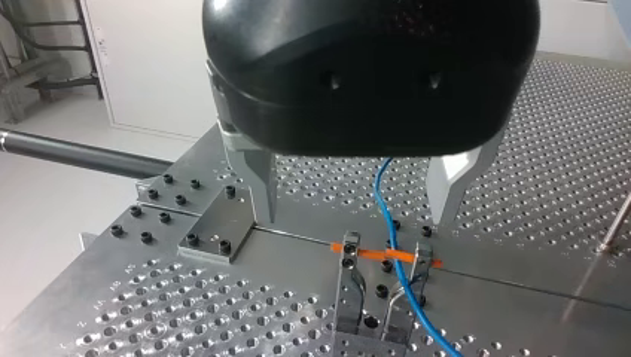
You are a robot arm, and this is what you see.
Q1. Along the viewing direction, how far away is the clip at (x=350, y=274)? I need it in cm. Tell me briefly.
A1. Around 17.3 centimeters.

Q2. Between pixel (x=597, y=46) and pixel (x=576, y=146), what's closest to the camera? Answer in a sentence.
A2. Pixel (x=576, y=146) is nearer.

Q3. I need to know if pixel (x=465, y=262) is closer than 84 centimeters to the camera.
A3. Yep.

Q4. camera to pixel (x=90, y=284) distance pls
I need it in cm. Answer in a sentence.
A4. I'd estimate 35.8 centimeters.

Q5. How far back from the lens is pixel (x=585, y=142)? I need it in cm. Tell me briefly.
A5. 61.2 centimeters, roughly.

